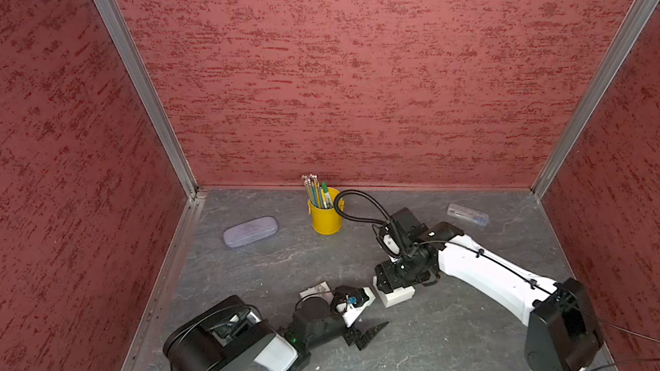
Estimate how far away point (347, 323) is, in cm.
79.4
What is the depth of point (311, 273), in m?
1.032
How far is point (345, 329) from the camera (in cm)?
79.6
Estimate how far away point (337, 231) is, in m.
1.122
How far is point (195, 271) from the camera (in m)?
1.035
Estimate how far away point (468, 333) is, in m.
0.920
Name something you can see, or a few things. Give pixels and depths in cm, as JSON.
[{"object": "purple glasses case", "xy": [249, 231], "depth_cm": 107.4}]
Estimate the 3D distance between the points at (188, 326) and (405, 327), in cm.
57.2
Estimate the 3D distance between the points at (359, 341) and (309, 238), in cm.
39.3
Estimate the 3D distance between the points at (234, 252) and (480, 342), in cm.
72.1
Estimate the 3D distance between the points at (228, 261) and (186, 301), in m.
0.155
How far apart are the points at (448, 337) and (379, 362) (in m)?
0.189
